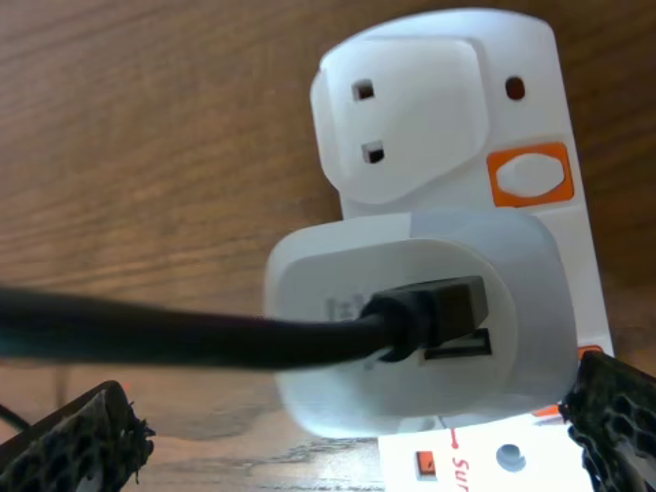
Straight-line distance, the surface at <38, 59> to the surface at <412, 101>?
Approximately 186 mm.
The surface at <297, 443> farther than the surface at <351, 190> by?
Approximately 37 mm.
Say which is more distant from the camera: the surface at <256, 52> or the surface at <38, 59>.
The surface at <38, 59>.
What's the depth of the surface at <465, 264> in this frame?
Approximately 88 mm.
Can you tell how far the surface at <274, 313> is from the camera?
Approximately 106 mm.
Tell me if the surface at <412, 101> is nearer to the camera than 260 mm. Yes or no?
Yes.
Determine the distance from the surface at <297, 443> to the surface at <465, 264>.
Approximately 112 mm.
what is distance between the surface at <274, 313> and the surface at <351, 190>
Approximately 44 mm.
